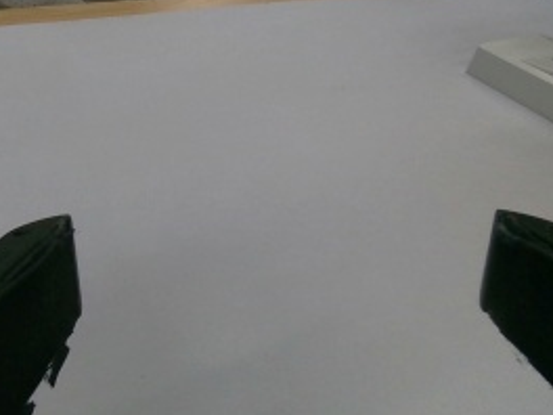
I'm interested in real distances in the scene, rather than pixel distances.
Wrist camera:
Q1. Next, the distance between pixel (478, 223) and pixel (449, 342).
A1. 85 millimetres

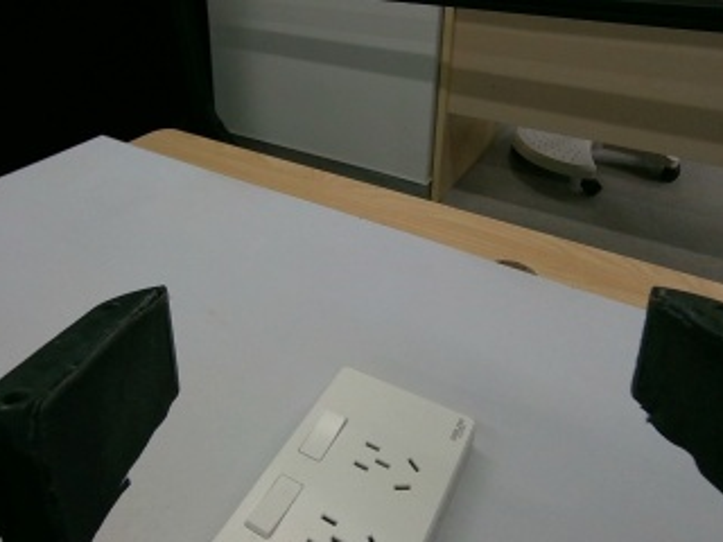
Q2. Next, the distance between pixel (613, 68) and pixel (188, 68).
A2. 1226 millimetres

